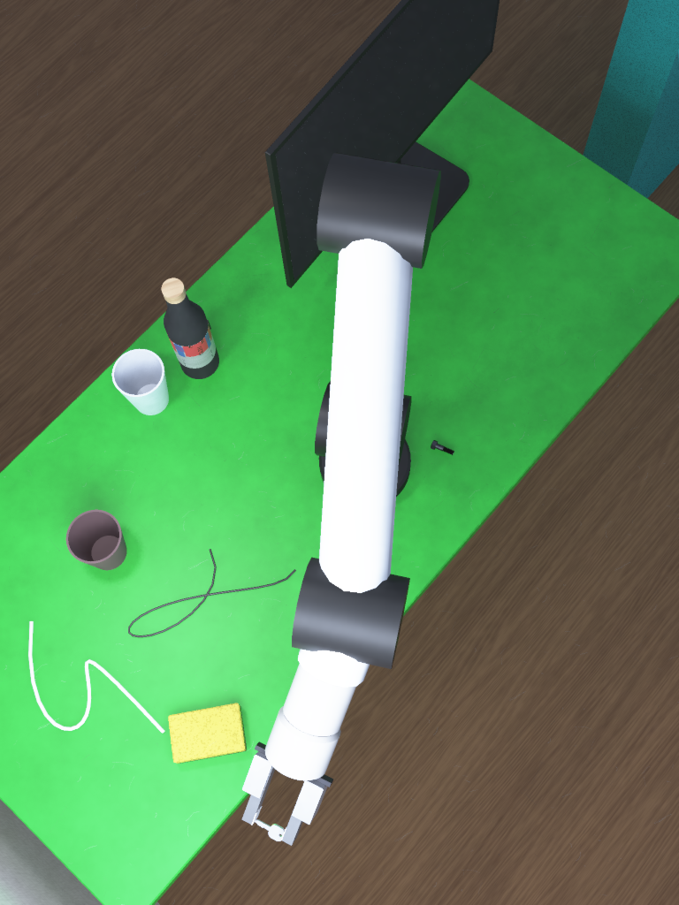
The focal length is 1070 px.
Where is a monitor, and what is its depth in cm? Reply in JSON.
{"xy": [379, 112], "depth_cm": 145.7}
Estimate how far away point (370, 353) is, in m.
1.090
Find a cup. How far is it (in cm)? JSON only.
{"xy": [96, 540], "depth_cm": 154.2}
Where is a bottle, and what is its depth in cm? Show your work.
Location: (188, 332)
Edge pixels: (168, 334), (207, 321)
Apparent size = sqrt((207 - 168)^2 + (334 - 321)^2) = 41 px
Actual size ≈ 5.8 cm
Distance from the camera = focal length * actual size / apparent size = 1070 * 5.8 / 41 = 151.4 cm
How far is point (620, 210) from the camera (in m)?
1.704
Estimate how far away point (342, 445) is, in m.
1.110
